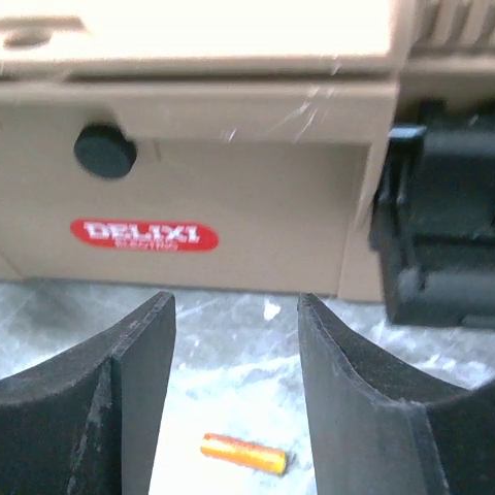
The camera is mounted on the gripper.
side offset from the fingertips to the printed label:
2.6in left
left or right from the fingertips to the orange battery:
right
forward reach from the gripper tips to the printed label:
2.8in
